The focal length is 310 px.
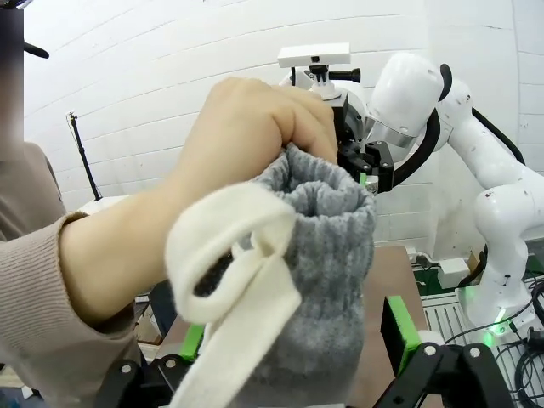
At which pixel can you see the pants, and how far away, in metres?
(327, 272), 0.085 metres

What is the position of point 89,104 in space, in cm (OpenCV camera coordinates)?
(-124.0, -70.8, 177.3)

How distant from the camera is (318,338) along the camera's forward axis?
0.314 feet

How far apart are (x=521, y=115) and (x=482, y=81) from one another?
1.151 ft

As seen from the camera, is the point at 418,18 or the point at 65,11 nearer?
the point at 418,18

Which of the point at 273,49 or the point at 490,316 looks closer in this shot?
the point at 490,316

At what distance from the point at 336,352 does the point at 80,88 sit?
2278 mm

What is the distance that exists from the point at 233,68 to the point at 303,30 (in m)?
0.420

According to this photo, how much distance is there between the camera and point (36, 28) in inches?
60.11

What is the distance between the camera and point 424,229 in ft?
5.707

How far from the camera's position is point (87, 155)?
196.9 centimetres

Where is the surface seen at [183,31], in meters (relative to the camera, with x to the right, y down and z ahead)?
(-0.483, -0.976, 1.462)

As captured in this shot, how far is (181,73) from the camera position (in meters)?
1.575

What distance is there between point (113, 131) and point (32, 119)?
3.082 feet

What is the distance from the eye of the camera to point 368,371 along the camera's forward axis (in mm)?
496

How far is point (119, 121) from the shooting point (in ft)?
5.865

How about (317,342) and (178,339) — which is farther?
(178,339)

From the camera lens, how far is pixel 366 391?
45.9 centimetres
